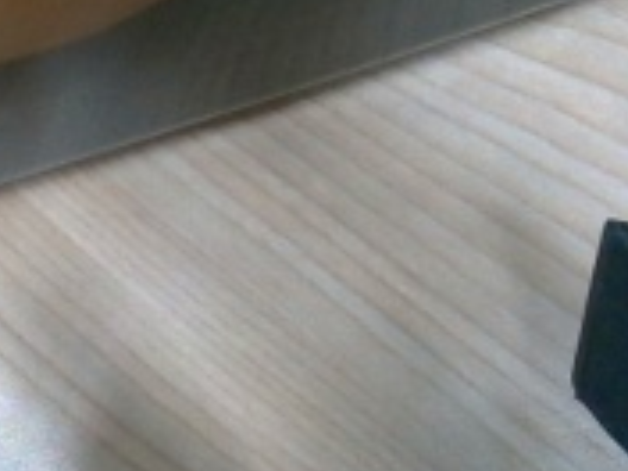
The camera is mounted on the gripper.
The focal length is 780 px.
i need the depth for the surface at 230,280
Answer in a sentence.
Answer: The surface at 230,280 is at a depth of 13.2 cm.
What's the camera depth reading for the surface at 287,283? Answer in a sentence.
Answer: The photo places the surface at 287,283 at a depth of 13.2 cm.
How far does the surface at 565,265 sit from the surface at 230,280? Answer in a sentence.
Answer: The vector from the surface at 230,280 to the surface at 565,265 has a length of 5.5 cm.
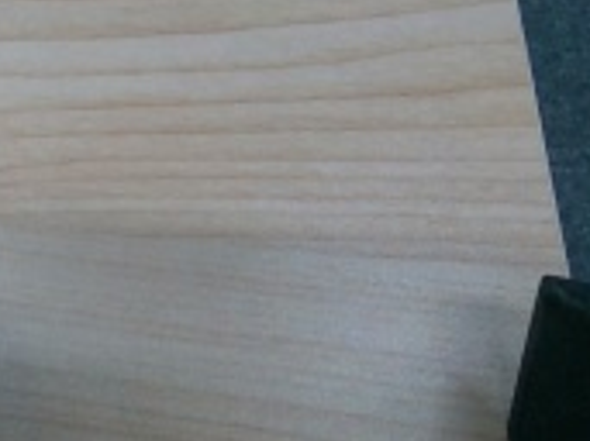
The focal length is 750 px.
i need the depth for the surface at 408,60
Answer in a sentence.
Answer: The surface at 408,60 is at a depth of 14.1 cm.
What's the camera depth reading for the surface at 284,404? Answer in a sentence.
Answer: The photo places the surface at 284,404 at a depth of 10.3 cm.
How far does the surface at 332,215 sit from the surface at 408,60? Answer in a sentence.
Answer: The vector from the surface at 408,60 to the surface at 332,215 has a length of 3.6 cm.
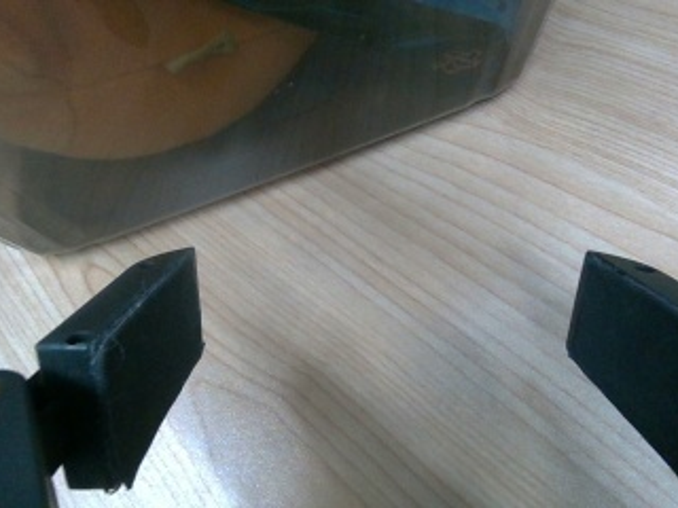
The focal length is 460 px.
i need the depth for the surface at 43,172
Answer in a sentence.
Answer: The surface at 43,172 is at a depth of 11.7 cm.
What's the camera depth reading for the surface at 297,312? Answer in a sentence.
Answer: The photo places the surface at 297,312 at a depth of 13.7 cm.
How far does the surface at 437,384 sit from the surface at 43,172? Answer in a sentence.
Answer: The vector from the surface at 43,172 to the surface at 437,384 has a length of 11.6 cm.
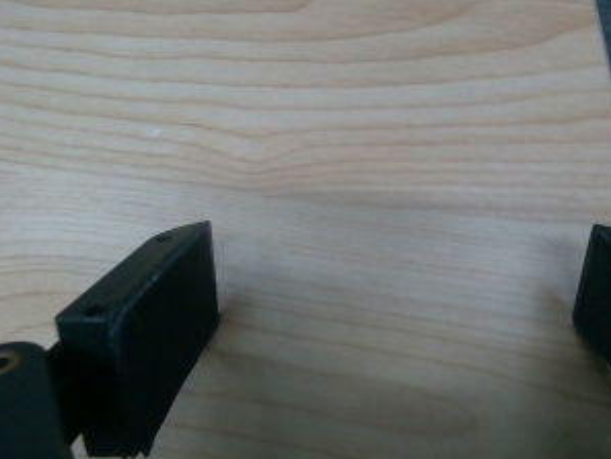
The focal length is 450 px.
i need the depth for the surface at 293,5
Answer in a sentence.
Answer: The surface at 293,5 is at a depth of 15.2 cm.
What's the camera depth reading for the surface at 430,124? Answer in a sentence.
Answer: The photo places the surface at 430,124 at a depth of 12.3 cm.
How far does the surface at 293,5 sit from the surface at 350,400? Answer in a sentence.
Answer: The vector from the surface at 350,400 to the surface at 293,5 has a length of 12.7 cm.
